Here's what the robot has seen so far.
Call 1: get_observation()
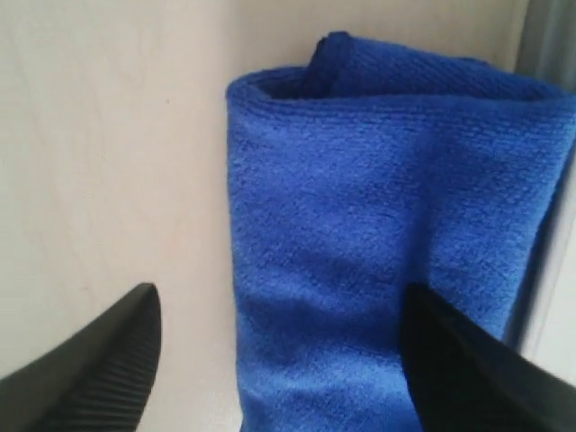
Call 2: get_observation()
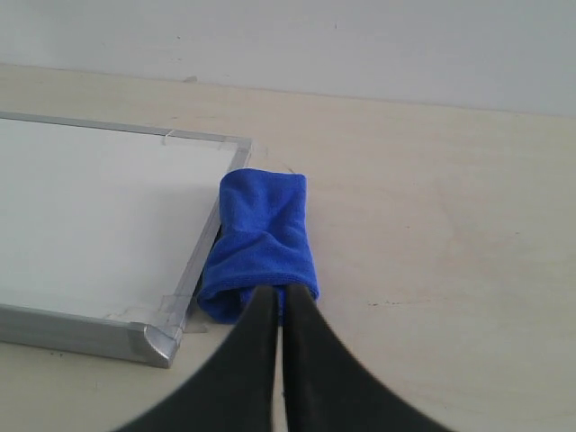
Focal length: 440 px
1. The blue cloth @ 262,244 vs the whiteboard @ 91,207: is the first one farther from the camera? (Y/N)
N
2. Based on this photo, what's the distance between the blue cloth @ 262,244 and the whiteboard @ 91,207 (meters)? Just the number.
0.186
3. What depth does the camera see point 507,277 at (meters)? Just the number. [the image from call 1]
0.116
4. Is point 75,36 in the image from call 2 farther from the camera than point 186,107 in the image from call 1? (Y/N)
Y
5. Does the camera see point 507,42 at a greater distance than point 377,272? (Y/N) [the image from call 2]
Y
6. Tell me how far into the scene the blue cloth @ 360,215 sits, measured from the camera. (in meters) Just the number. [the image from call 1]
0.114
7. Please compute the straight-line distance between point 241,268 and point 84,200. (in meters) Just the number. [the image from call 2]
0.204
